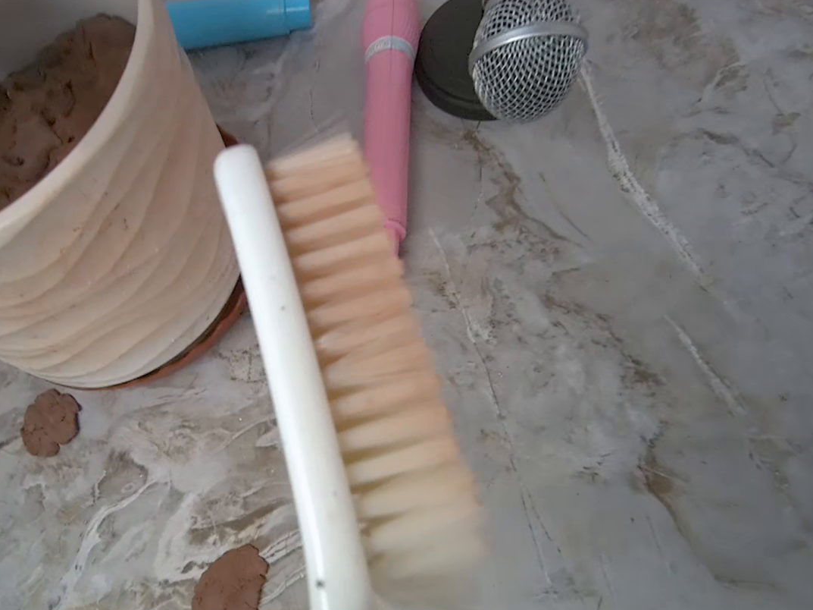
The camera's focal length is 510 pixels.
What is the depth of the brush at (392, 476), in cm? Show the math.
Real size ≈ 3.1 cm
Opposite edges: (292, 491), (465, 466)
Apparent size = √((465 − 292)² + (491 − 466)²) = 175 px
Distance from the camera = focal length × real size / apparent size = 510 × 3.1 / 175 = 9.0 cm
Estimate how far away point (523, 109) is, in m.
0.239
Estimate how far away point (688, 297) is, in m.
0.319
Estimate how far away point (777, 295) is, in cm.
31.1
